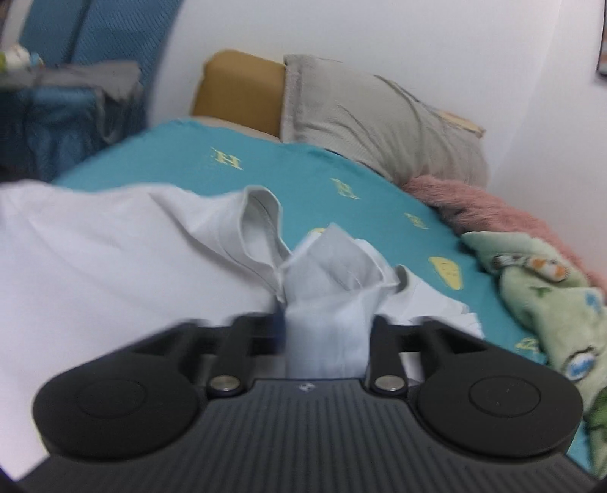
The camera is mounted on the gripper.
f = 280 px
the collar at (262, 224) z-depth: 0.24 meters
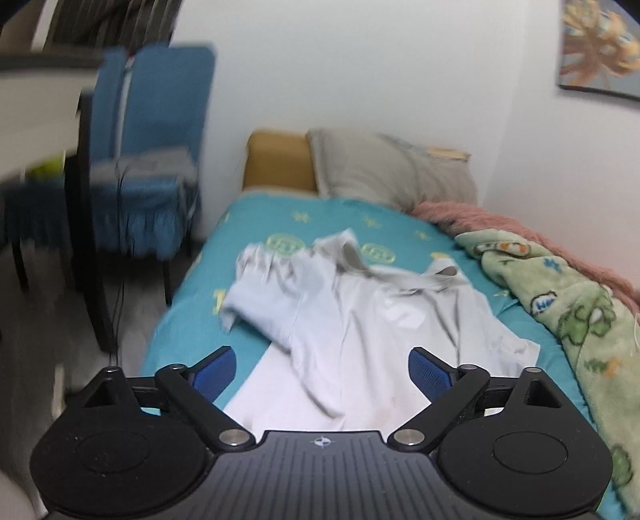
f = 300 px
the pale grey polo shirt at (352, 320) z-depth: 0.40 meters
